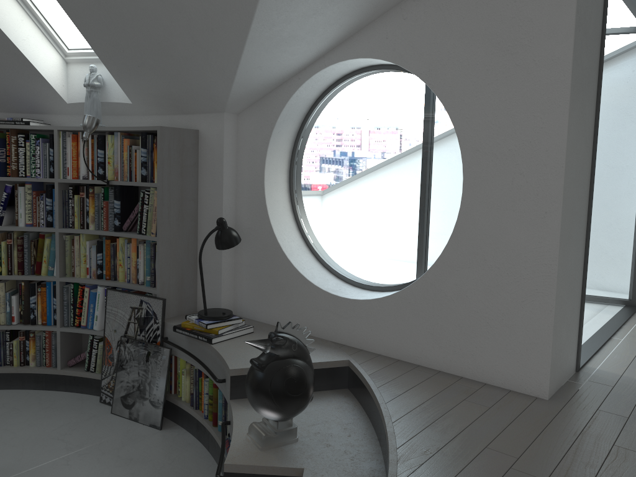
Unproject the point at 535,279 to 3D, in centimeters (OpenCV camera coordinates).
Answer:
(107, 28, 272)

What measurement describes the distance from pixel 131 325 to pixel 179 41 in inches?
79.6

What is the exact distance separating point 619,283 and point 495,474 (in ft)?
83.7

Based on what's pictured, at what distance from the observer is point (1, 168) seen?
4.17 m

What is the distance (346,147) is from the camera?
34.0 metres

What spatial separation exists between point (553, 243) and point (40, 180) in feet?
11.8

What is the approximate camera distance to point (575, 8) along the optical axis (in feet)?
8.33

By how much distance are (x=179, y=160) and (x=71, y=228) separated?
42.7 inches

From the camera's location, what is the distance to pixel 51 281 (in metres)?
4.31

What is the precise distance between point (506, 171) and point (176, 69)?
7.11 feet

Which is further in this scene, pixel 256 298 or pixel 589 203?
pixel 256 298

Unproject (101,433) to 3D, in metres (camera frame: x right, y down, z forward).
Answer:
(-1.44, 1.41, 3.66)

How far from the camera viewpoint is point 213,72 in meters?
3.44

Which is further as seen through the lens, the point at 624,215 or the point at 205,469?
the point at 624,215

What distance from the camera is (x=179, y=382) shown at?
12.6ft

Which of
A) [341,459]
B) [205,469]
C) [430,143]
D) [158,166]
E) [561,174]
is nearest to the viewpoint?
[341,459]

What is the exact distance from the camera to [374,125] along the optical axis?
34.0 metres

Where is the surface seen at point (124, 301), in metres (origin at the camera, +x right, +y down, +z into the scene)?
(-1.41, 0.58, 4.01)

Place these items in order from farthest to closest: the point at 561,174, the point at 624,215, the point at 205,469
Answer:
1. the point at 624,215
2. the point at 205,469
3. the point at 561,174

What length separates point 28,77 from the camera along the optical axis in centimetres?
408

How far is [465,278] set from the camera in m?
2.95

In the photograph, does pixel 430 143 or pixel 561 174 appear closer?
pixel 561 174

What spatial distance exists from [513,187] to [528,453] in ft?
4.08
